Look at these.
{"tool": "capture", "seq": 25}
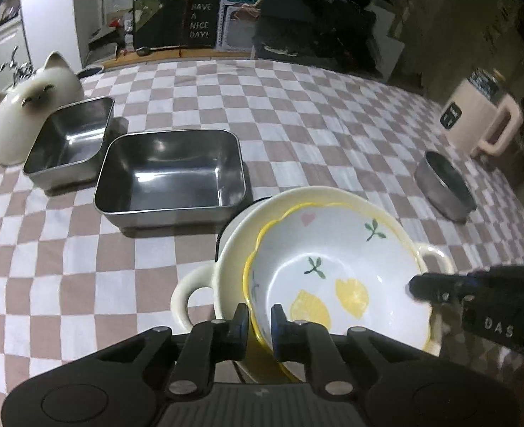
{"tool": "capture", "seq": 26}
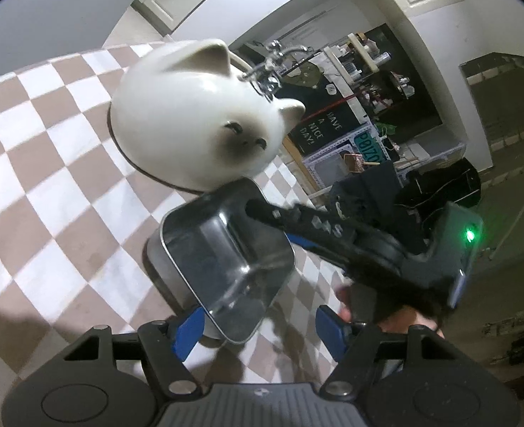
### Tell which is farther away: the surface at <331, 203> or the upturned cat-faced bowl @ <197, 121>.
The surface at <331, 203>

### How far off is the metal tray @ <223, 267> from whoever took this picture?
~23.4 cm

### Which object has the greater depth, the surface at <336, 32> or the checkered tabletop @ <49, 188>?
The surface at <336, 32>

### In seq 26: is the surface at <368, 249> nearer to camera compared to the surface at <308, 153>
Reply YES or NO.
YES

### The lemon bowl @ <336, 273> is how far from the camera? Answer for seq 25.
~20.2 cm

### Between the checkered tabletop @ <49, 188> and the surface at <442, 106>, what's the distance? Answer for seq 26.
~222.5 cm

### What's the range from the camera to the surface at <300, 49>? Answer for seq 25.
~146.1 cm

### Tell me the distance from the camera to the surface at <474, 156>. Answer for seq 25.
~47.9 cm

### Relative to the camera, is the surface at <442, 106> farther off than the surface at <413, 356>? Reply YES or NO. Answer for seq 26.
YES

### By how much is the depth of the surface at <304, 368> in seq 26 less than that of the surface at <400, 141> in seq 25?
14.4 cm

